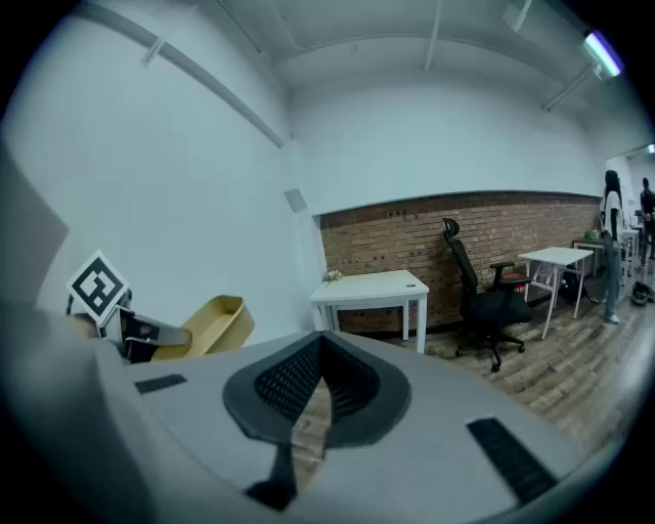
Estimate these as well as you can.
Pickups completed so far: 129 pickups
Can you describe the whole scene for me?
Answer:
This is a wide fisheye view of a room with pale walls, a stretch of exposed brick and a wood-look floor. A grey surface with a dark, mesh-like basket shape fills the foreground, and a yellowish bin and a black-and-white square marker are on the left. White tables and a black office chair stand further back, with people at the far right.
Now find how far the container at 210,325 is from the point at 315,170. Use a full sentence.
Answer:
The estimated distance from the container at 210,325 to the point at 315,170 is 150.3 cm.
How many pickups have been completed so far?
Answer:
129 pickups
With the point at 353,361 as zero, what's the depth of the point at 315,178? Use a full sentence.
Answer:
The distance from the camera to the point at 315,178 minus the distance to the point at 353,361 comes out to 130.5 cm.
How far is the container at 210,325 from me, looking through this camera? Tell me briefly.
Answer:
The scene depth at the container at 210,325 is 23.1 cm.
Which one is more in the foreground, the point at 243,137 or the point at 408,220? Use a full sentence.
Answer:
In this photo, of the point at 243,137 and the point at 408,220, the one closer to the camera is the point at 243,137.
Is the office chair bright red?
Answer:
No, the office chair is black.
